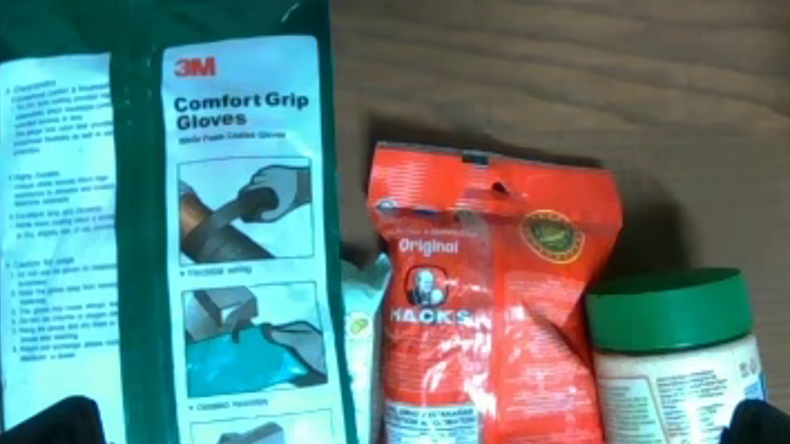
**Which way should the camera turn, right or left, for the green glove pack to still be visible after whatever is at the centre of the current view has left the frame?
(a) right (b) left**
b

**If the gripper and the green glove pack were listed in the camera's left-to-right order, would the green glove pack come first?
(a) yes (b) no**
a

